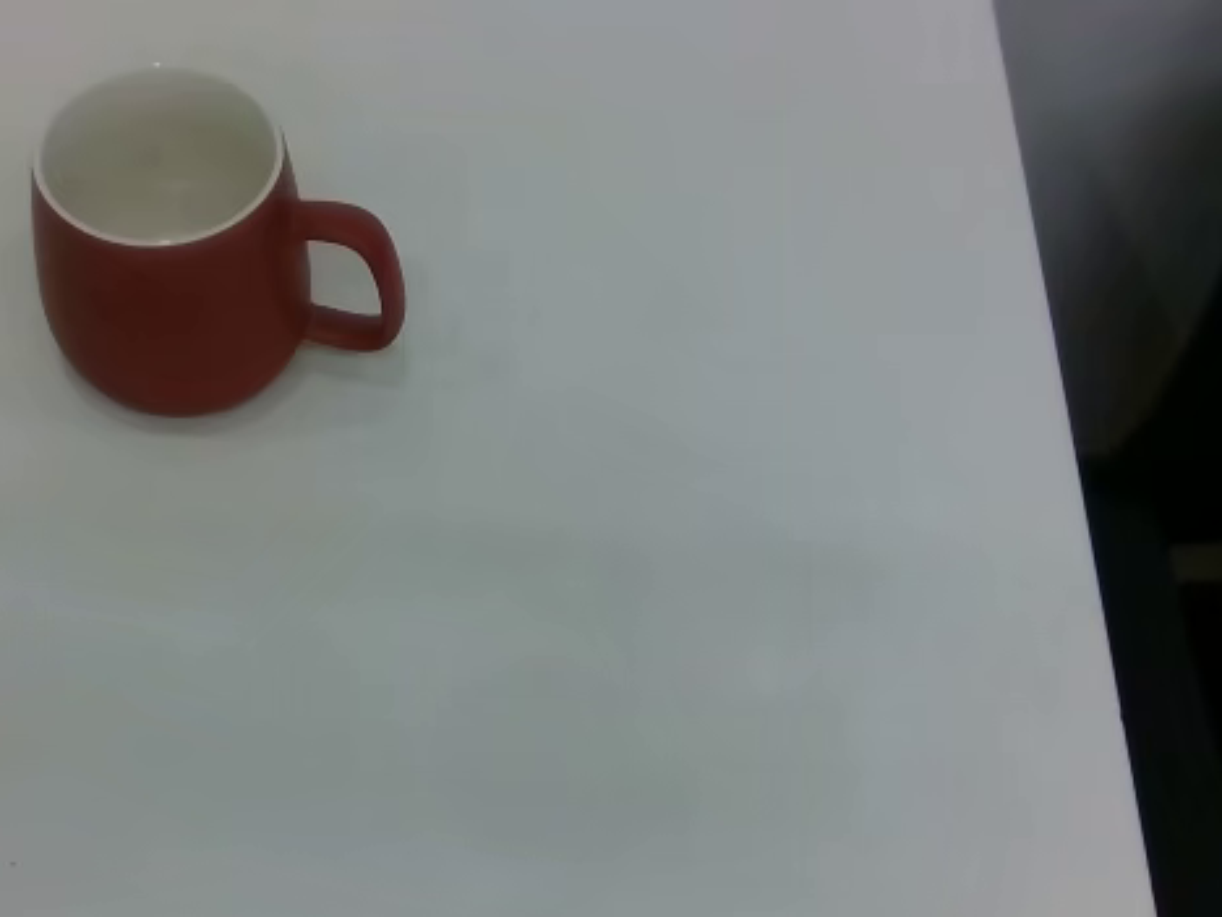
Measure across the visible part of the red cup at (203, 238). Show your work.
Real size ≈ 10.9 cm
Edges: (139, 71), (261, 388)
Size in the image = √((261 - 139)² + (388 - 71)²) = 340 px
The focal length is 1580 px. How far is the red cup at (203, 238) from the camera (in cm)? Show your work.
Depth = focal length × real size / size in the image = 1580 × 10.9 / 340 = 50.7 cm
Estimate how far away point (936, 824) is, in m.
0.485
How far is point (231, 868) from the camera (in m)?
0.474
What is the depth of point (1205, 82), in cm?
75.5
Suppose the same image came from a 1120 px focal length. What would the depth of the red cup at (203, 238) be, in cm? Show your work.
Depth = focal length × real size / size in the image = 1120 × 10.9 / 340 = 35.9 cm
